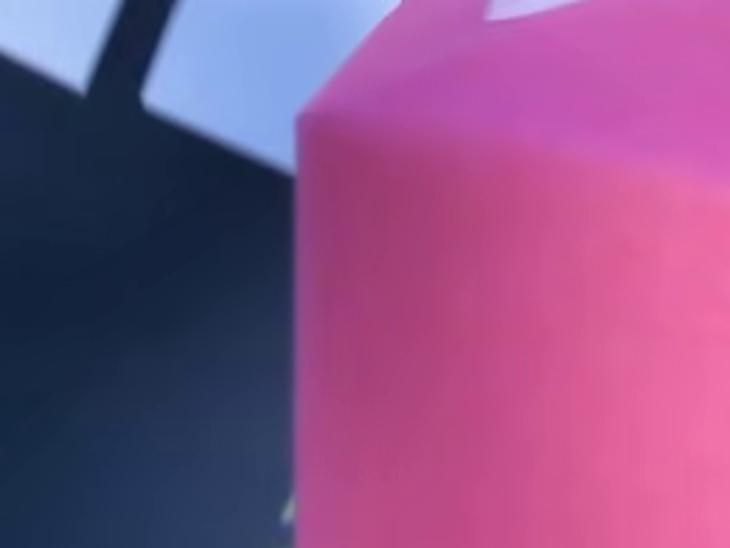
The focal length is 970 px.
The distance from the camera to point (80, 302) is 0.251 metres.
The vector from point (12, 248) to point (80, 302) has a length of 0.022 metres.
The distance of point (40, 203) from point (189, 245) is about 0.037 metres.
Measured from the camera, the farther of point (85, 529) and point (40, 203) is point (85, 529).
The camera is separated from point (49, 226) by 0.238 metres.
